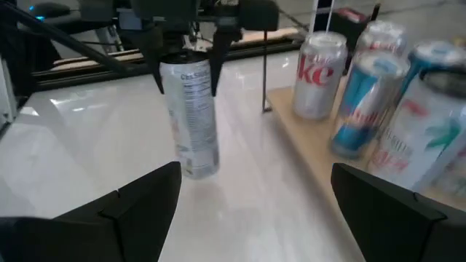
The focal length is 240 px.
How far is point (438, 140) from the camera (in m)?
0.19
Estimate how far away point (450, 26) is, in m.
2.75
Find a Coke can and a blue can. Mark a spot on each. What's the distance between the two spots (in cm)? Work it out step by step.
Coke can: pixel (319, 73), depth ≈ 32.5 cm
Blue can: pixel (364, 102), depth ≈ 26.0 cm
Gap across the image ≈ 5.6 cm
Depth gap = 32.5 − 26.0 = 6.5 cm
Total distance = √(gap across the image² + depth gap²) = √(5.6² + 6.5²) = 8.6 cm
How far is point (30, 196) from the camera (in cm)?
36.0
